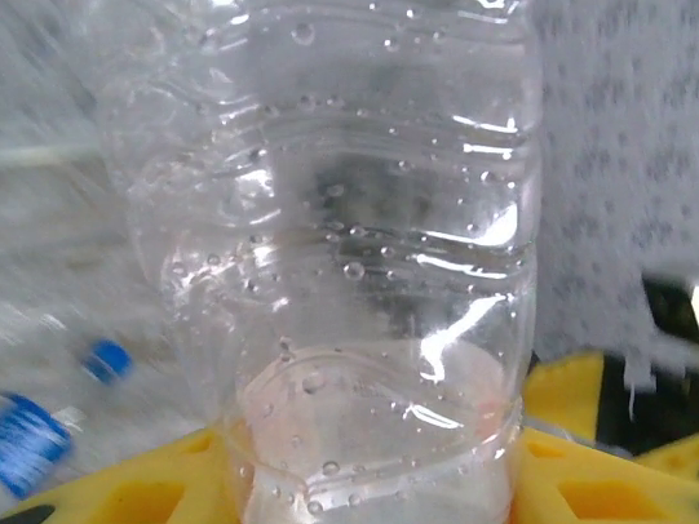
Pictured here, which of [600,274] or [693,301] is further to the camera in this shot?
[600,274]

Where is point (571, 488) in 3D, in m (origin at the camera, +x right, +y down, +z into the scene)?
(0.030, 0.031, 0.067)

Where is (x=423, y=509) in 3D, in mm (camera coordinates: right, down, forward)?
(10, 32, 65)

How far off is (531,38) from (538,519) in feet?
2.31

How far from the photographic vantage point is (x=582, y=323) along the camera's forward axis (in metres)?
0.70

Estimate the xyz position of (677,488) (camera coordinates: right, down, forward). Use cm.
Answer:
(4.3, 3.0, 6.4)

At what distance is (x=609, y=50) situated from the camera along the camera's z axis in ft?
1.96

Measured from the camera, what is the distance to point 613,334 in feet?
2.23

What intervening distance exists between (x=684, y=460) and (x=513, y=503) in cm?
19.0

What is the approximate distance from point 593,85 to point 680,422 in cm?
47.5

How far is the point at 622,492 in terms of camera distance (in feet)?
0.22

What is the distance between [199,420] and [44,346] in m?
0.13

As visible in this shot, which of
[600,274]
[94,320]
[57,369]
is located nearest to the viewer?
[57,369]

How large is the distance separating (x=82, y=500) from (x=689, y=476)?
231 mm

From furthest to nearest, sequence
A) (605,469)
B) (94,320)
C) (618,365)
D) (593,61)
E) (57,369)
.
(593,61), (94,320), (57,369), (618,365), (605,469)

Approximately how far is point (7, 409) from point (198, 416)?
14.7cm

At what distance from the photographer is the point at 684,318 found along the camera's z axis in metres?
0.27

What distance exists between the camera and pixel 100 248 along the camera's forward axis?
46.1cm

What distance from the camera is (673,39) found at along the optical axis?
21.79 inches

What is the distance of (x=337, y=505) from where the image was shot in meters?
0.07

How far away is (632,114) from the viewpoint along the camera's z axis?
0.60 meters

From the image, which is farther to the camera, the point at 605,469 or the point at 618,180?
the point at 618,180

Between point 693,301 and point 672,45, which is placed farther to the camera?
point 672,45
